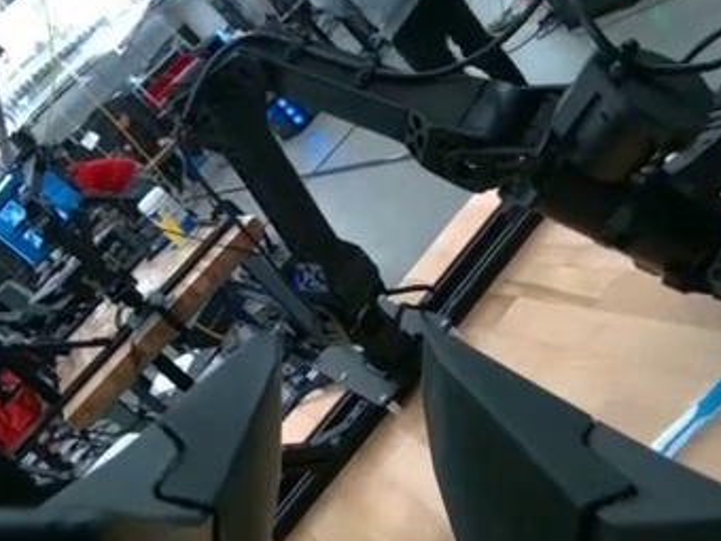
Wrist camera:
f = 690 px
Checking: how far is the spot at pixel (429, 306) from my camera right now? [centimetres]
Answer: 83.5 centimetres.
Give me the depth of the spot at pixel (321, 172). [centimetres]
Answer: The camera is 519.1 centimetres from the spot at pixel (321, 172).
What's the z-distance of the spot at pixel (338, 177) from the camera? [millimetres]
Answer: The camera is 4907 millimetres from the spot at pixel (338, 177).
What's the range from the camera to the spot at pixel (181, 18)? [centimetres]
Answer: 506.2 centimetres.
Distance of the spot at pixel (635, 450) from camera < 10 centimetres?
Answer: Yes.
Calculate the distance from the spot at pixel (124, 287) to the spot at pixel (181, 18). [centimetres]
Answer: Roughly 366.4 centimetres.
